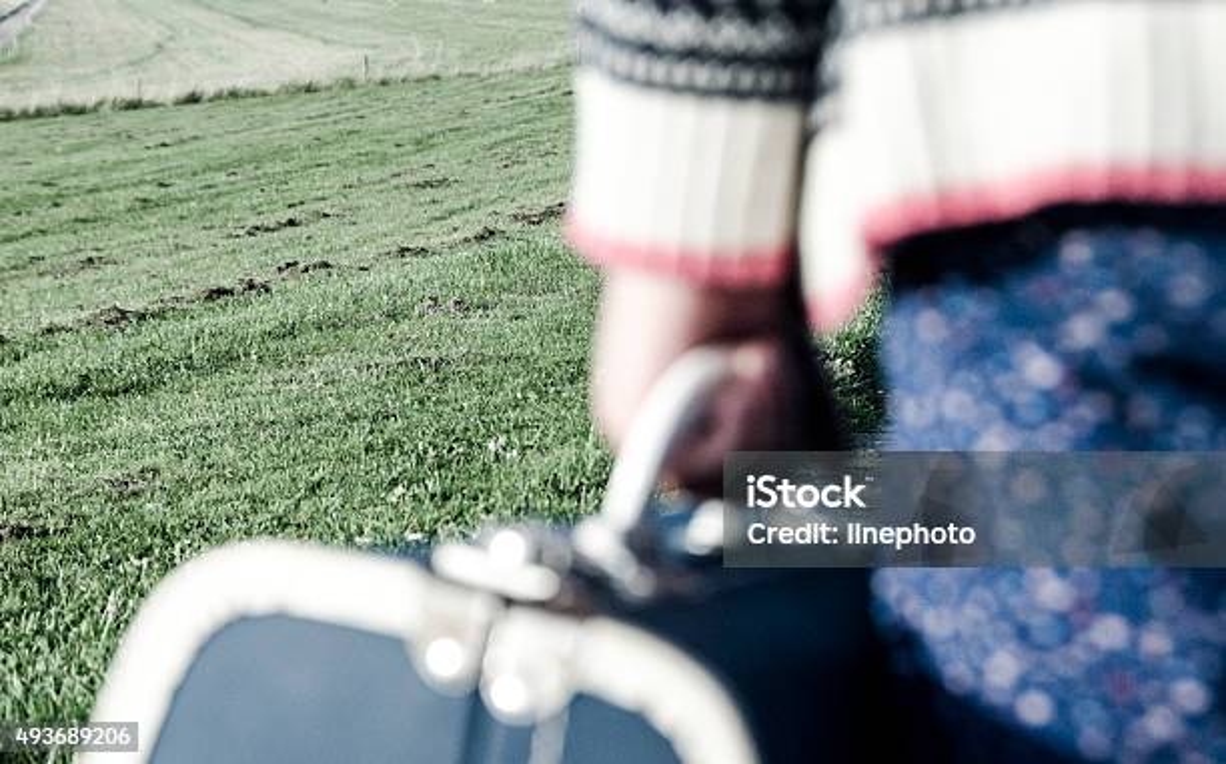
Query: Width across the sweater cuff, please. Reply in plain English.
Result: Side to side, the width of the sweater cuff is about 9.5 cm.
